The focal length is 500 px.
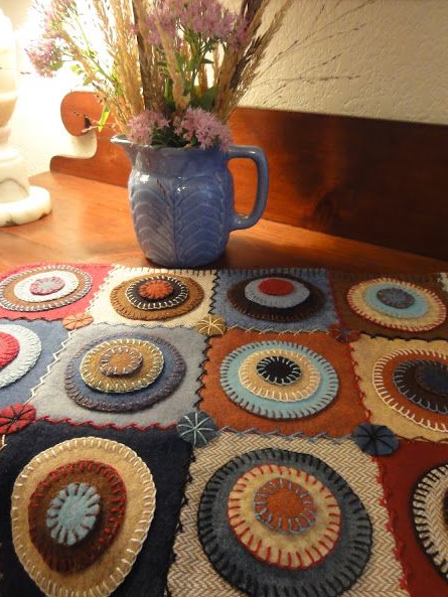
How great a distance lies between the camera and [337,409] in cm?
46

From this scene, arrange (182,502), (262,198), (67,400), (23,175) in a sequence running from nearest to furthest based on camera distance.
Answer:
(182,502) < (67,400) < (262,198) < (23,175)

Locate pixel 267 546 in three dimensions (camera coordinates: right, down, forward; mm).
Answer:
(29, 168, 341)

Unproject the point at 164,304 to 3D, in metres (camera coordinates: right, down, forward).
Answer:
(-0.07, 0.01, 0.61)

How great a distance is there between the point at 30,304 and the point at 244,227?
31 centimetres

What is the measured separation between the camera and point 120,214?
903mm

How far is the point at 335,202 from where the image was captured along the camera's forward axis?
2.67 feet

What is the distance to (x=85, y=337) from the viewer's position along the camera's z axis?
56 centimetres

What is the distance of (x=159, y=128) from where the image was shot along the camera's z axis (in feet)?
2.02

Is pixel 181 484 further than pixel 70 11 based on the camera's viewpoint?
No

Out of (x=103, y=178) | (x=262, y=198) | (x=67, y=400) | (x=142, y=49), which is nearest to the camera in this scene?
(x=67, y=400)

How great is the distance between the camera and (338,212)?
0.82 metres

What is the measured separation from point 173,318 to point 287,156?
0.38 m

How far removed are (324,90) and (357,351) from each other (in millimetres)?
458

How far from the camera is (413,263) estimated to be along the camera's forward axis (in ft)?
2.45

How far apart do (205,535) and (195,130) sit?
17.2 inches

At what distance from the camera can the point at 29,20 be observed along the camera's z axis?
1.09m

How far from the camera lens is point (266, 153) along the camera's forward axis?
2.76 feet

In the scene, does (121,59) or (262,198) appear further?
(262,198)

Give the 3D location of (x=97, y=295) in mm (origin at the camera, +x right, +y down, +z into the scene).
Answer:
(-162, -4, 640)

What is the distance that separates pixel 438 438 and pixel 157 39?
1.63ft

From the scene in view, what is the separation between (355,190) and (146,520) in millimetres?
603
